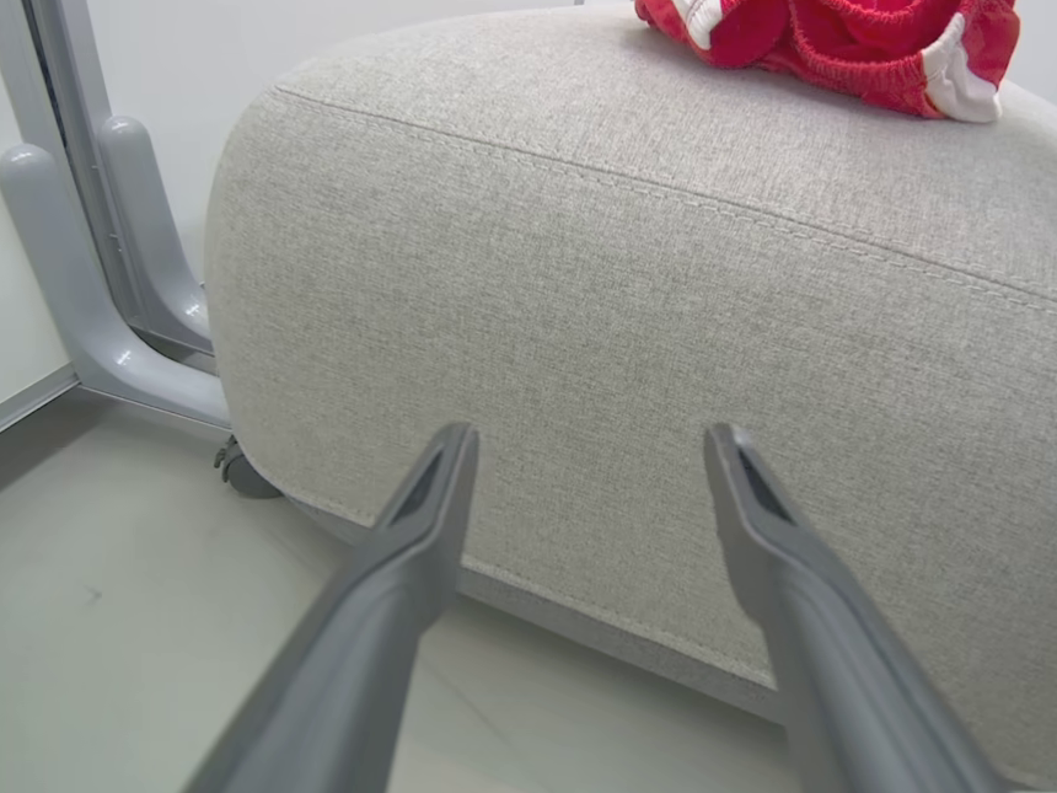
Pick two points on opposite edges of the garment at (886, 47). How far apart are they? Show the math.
Physical span ≈ 13.2 cm
Endpoints: (692, 47), (1013, 47)
Span in the image = 1013 - 692 = 321 px
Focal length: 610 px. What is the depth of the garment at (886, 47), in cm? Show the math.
Depth = focal length * physical span / span in the image = 610 * 13.2 / 321 = 25.1 cm
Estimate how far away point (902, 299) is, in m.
0.20
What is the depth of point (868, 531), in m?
0.23
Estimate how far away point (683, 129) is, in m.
0.23
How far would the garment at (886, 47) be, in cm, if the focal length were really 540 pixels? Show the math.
Depth = focal length * physical span / span in the image = 540 * 13.2 / 321 = 22.2 cm
